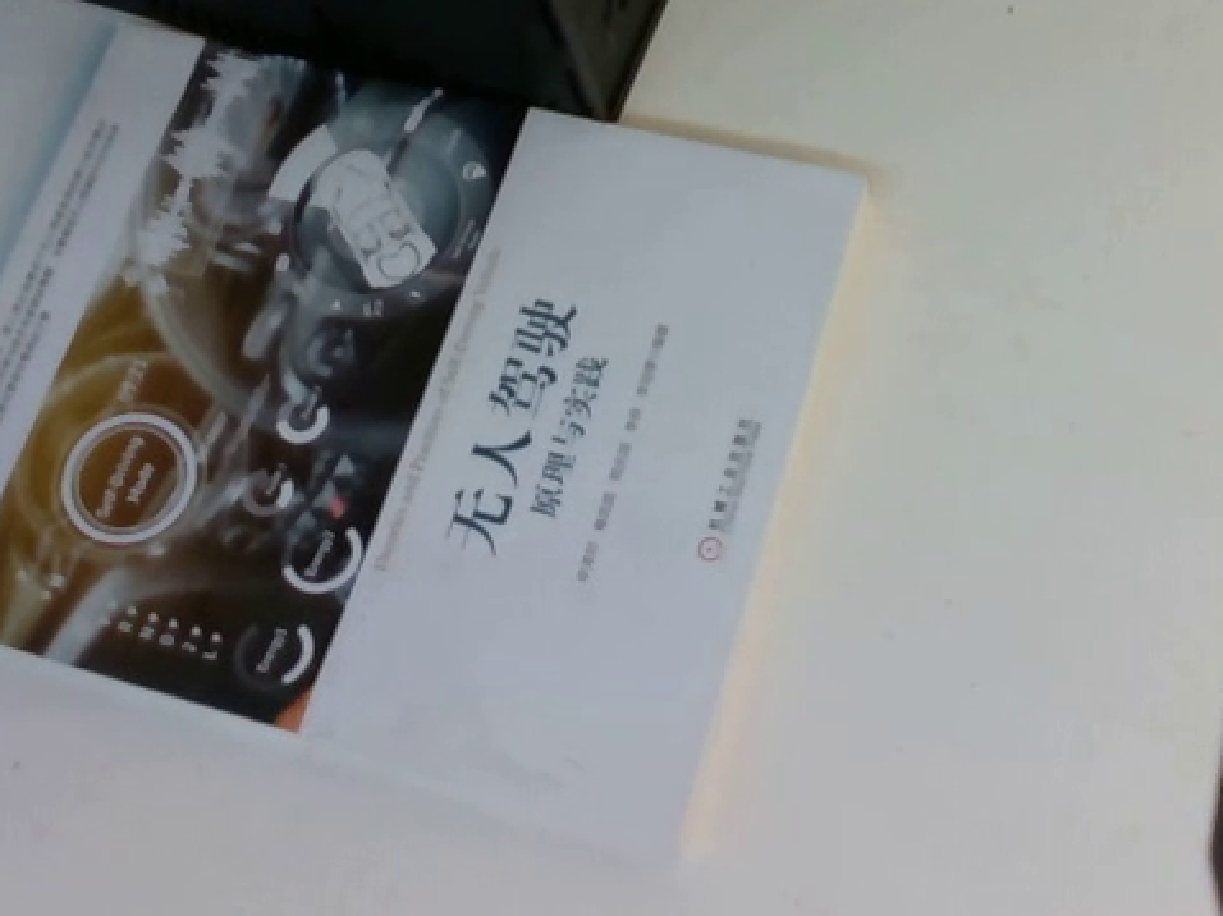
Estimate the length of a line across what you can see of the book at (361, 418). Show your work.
True size ≈ 19.5 cm
Edges: (269, 739), (454, 95)
Apparent size = √((454 - 269)² + (739 - 95)²) = 670 px
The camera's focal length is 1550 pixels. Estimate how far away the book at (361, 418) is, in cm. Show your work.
Distance from the camera = focal length · true size / apparent size = 1550 · 19.5 / 670 = 45.1 cm
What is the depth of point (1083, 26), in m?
0.467
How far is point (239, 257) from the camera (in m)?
0.465
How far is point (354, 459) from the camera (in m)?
0.436
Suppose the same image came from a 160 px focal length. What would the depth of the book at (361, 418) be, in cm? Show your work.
Distance from the camera = focal length · true size / apparent size = 160 · 19.5 / 670 = 4.7 cm
